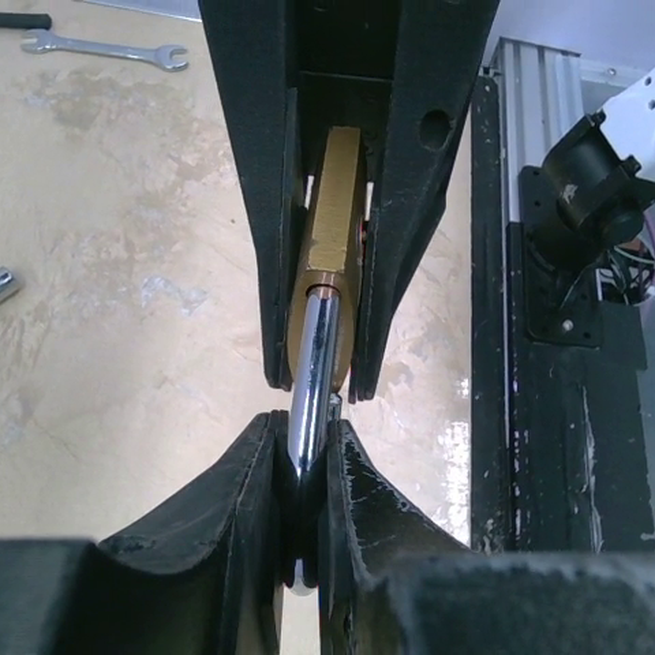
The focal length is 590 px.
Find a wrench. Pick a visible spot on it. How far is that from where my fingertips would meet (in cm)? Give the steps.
Where the fingertips would meet: at (305, 427), depth ≈ 14.8 cm
Wrench: at (44, 41), depth ≈ 61.3 cm
Forward = object depth - fingertip depth = 61.3 - 14.8 = 46.5 cm
Right of the fingertips ≈ -29.8 cm
Down from the fingertips ≈ -32.7 cm
Distance = √(forward² + right² + down²) = √(46.5² + (-29.8)² + (-32.7)²) = 64.2 cm
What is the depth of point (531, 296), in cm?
53.9
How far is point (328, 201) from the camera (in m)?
0.143
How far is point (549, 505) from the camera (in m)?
0.464
